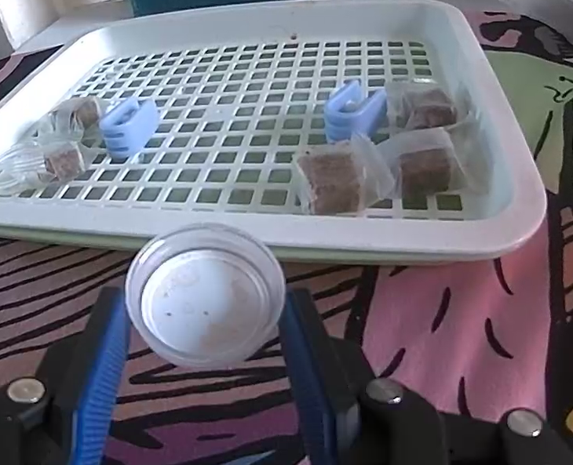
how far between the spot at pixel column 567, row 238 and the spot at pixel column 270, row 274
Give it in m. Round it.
0.14
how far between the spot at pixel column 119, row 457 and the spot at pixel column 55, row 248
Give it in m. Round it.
0.12
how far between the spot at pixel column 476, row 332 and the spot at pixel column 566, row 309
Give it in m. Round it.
0.04
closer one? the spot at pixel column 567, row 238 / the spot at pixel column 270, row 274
spot at pixel column 270, row 274
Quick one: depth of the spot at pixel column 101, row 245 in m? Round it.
0.18
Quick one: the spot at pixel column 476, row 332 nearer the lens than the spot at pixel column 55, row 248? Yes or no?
yes
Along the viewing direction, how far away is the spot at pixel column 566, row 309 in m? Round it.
0.17
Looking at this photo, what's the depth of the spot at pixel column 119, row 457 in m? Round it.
0.15
